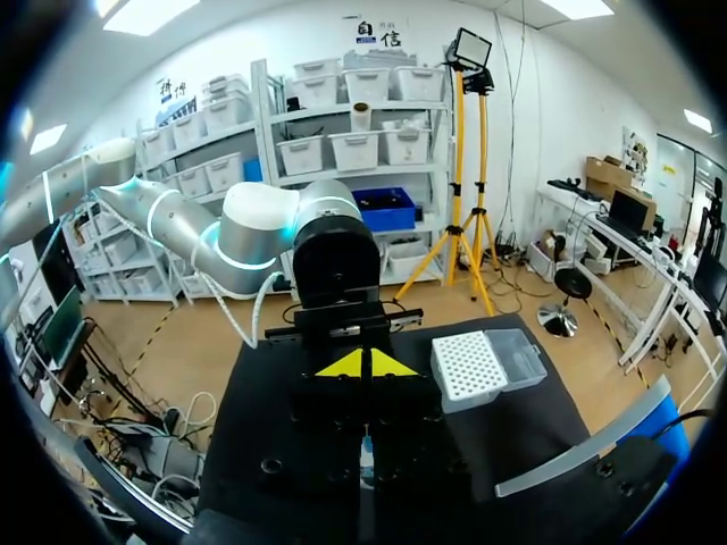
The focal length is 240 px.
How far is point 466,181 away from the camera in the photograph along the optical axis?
1.913 meters

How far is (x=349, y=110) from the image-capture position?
119.2 cm

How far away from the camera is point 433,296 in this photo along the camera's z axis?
5.934ft

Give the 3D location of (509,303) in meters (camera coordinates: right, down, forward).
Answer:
(1.104, 0.294, 1.633)

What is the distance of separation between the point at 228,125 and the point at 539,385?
1.965 metres

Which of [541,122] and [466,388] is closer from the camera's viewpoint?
[466,388]

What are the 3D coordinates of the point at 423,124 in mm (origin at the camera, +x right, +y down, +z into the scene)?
(301, -782, 1133)

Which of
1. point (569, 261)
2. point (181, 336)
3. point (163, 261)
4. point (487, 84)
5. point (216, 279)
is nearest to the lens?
point (216, 279)

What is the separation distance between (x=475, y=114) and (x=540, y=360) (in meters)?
2.036

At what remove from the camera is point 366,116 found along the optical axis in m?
1.084

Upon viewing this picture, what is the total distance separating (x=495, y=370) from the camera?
32.7 cm

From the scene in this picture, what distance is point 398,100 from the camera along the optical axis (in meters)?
1.252

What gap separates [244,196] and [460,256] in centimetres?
207.0

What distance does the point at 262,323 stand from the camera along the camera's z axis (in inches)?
65.22

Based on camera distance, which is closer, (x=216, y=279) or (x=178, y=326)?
(x=216, y=279)

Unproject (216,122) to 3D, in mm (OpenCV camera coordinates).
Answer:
(-1048, -993, 1181)

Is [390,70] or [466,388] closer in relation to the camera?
[466,388]

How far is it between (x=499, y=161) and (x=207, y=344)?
9.560 ft

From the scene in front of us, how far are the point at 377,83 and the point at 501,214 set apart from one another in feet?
5.566

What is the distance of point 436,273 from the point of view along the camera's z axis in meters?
1.845

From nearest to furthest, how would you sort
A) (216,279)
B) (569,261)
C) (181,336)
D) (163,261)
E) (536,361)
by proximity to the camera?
(216,279)
(536,361)
(181,336)
(569,261)
(163,261)

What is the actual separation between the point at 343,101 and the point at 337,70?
237 mm

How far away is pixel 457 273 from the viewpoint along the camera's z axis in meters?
2.030
